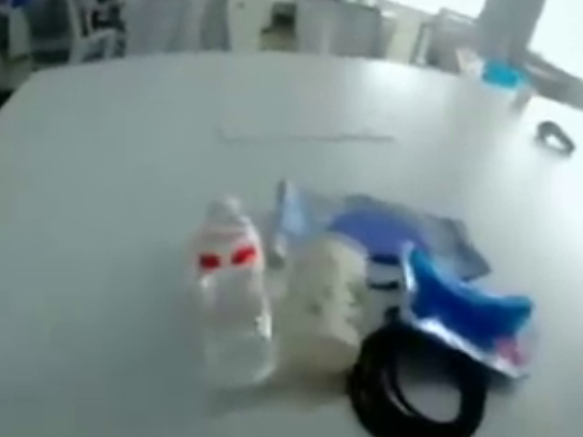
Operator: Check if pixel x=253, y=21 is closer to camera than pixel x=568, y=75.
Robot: no
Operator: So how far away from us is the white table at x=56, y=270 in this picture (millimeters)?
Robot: 330mm
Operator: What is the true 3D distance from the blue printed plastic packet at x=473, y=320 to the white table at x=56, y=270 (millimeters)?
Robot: 373mm
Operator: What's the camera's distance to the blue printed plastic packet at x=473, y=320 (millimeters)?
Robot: 292mm
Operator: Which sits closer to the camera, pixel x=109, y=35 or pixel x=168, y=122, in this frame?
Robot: pixel x=168, y=122
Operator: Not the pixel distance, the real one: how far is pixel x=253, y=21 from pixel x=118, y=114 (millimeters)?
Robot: 2735mm
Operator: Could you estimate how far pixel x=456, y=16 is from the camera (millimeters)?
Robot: 1761mm
